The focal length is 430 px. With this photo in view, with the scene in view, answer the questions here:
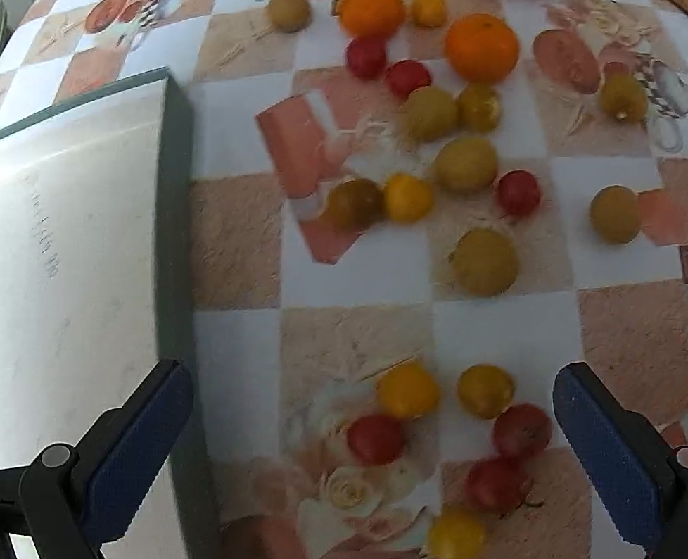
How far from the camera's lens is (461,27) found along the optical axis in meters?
0.18

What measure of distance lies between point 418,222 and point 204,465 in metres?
0.14

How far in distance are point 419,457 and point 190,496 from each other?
92 mm

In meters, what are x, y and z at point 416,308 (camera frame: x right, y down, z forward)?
(0.030, 0.012, 0.175)

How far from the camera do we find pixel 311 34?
0.739 ft

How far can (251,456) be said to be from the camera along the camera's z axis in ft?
0.55

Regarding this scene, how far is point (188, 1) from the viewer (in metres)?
0.25

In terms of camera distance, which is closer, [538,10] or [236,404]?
[236,404]

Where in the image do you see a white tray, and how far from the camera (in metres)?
(43,251), 0.201 metres

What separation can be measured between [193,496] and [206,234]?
11.7 cm

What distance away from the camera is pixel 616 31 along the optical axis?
20.2 centimetres

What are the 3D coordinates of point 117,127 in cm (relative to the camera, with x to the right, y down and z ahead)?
(-13.3, -8.4, 21.5)

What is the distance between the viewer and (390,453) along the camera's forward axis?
0.486 ft

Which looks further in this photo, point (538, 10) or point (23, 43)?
point (23, 43)

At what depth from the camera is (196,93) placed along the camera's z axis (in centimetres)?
22.3

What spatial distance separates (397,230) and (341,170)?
40mm

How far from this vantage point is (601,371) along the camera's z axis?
0.16 metres

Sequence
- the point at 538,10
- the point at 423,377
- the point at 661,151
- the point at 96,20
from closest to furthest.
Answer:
the point at 423,377, the point at 661,151, the point at 538,10, the point at 96,20
